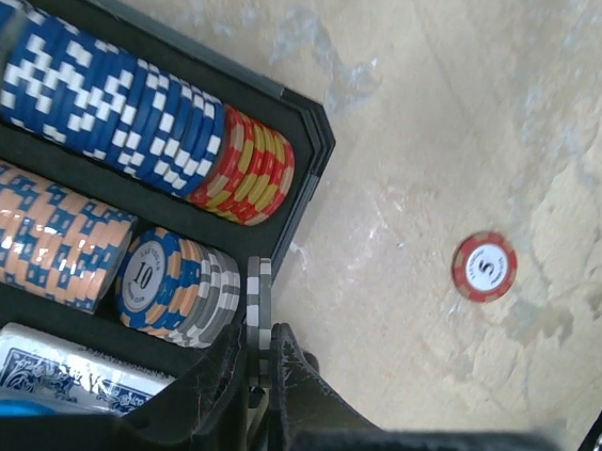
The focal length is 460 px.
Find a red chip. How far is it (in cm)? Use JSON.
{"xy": [484, 266], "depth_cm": 25.6}
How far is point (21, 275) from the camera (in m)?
0.150
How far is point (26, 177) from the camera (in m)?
0.153
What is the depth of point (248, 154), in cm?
16.3
